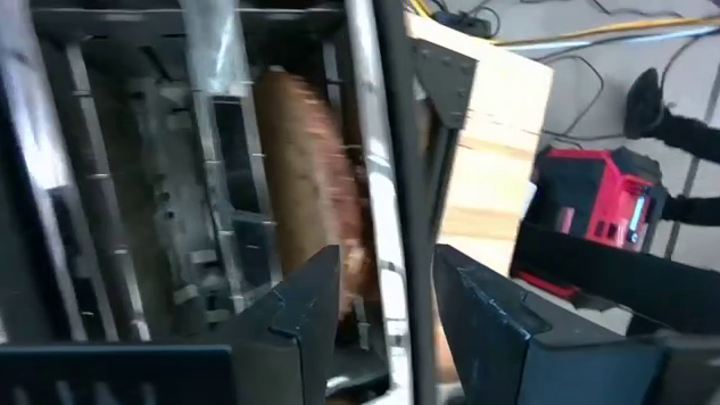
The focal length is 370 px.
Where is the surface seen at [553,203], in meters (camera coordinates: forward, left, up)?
(1.514, -0.794, -0.002)

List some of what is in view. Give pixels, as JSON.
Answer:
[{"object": "toast slice", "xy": [305, 180]}]

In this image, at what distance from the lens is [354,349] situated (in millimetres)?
146

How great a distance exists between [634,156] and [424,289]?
5.118 ft

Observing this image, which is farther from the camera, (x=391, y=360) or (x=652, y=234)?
(x=652, y=234)

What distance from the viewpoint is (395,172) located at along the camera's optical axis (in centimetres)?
13.1

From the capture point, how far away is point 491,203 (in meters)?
0.39

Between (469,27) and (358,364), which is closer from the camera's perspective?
(358,364)

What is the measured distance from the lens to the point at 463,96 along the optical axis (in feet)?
1.06

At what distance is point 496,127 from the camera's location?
14.51 inches

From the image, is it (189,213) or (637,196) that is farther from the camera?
(637,196)

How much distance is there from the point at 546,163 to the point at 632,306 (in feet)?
4.10

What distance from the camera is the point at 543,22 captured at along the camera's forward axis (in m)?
1.52

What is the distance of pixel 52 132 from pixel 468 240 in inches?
13.37

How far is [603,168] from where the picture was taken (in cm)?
134.8

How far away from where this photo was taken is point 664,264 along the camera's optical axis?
1.526 ft

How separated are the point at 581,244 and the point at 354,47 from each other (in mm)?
573

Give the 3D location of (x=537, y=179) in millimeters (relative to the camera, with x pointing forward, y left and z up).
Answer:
(1614, -776, 102)
